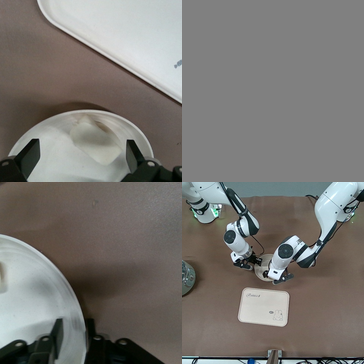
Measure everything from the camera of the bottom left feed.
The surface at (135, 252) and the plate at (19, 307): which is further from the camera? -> The plate at (19, 307).
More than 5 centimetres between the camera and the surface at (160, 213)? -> Yep.
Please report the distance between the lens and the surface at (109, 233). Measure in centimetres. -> 13.0 centimetres.
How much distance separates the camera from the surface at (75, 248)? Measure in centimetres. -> 14.1 centimetres.
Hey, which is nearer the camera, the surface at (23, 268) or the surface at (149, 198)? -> The surface at (149, 198).
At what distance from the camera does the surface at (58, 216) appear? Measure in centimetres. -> 13.8 centimetres.
